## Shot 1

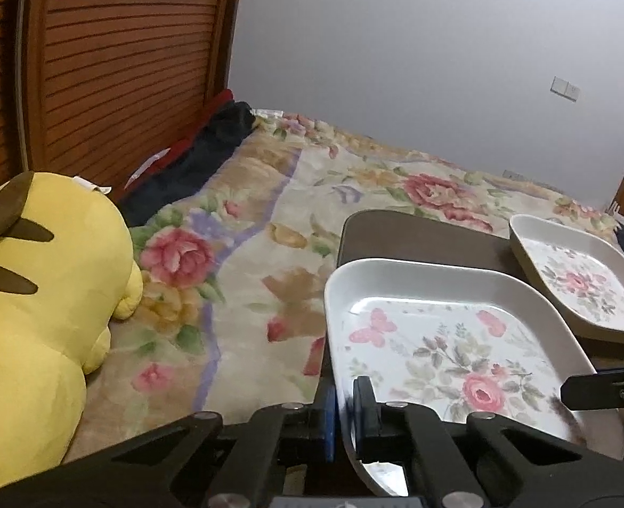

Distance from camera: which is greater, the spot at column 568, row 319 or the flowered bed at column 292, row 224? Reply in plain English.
It's the flowered bed at column 292, row 224.

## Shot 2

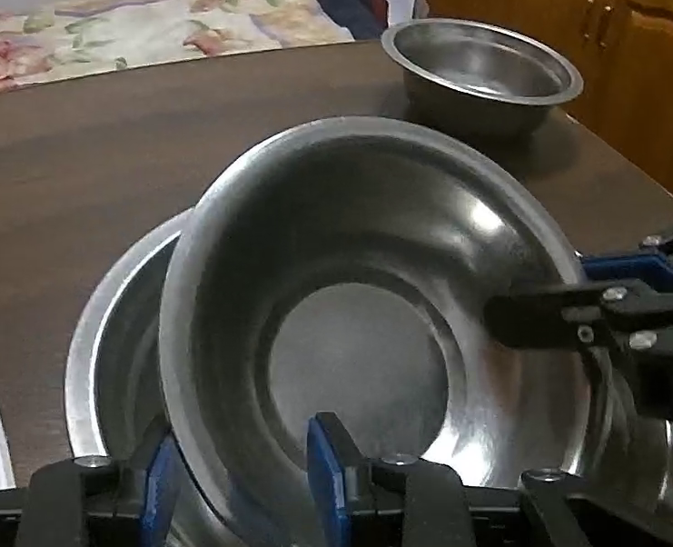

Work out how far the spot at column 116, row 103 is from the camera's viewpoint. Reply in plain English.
Roughly 387mm.

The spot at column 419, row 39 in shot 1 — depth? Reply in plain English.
The camera is 1660mm from the spot at column 419, row 39 in shot 1.

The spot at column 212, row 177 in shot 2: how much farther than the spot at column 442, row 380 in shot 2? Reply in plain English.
That's about 142mm.

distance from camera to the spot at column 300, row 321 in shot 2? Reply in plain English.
About 186mm from the camera.

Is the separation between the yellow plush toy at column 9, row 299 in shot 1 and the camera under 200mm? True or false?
false

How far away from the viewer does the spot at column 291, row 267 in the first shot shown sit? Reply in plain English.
Looks like 643mm.

